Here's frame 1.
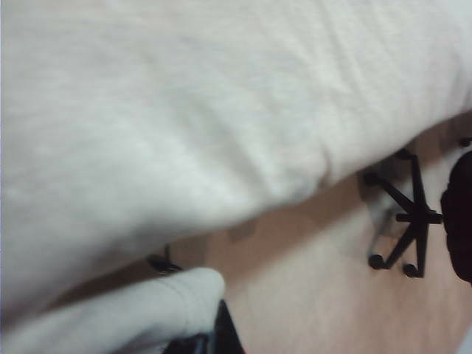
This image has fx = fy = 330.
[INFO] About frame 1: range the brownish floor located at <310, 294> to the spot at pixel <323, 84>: 48 in
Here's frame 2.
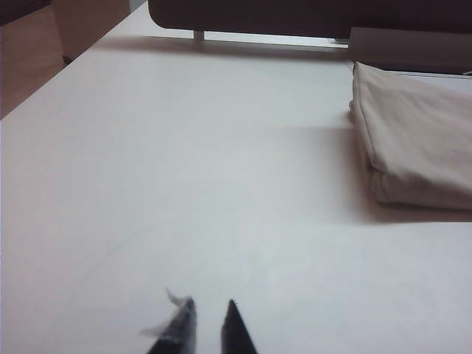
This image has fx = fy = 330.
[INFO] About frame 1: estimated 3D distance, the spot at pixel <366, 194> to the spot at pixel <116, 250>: 62 in
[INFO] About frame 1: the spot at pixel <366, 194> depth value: 60 in
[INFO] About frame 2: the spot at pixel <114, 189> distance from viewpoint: 13 in
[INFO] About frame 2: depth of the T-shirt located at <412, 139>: 13 in
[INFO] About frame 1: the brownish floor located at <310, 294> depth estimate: 48 in
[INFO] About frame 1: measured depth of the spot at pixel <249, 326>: 41 in
